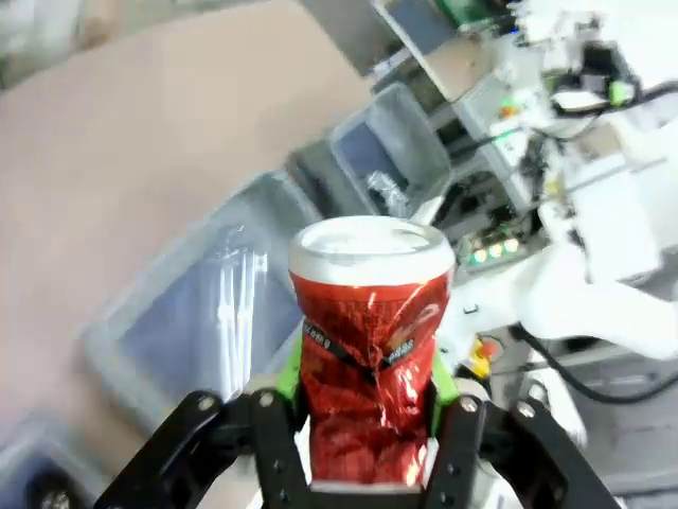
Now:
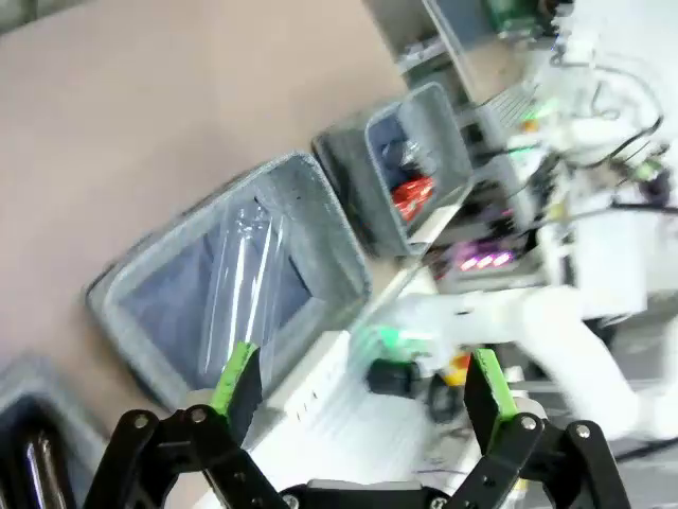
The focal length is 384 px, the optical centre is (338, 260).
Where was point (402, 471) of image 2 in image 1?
hidden
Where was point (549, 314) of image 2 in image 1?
[555, 286]
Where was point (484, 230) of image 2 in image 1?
[486, 221]
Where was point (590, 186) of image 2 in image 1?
[582, 157]
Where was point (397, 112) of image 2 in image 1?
[367, 119]
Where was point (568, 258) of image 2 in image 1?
[575, 231]
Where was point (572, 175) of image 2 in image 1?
[562, 151]
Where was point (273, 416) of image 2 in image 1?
hidden
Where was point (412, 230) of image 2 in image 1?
hidden
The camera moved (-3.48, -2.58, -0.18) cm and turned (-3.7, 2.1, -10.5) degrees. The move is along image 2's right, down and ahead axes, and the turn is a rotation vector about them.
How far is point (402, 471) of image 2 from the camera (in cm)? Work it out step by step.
Same point in image 1: hidden, so can't triangulate
Depth: about 86.4 cm
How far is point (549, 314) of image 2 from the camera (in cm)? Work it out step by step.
Same point in image 1: (555, 286)
Lens distortion: too large to triangulate
Depth: about 63.7 cm
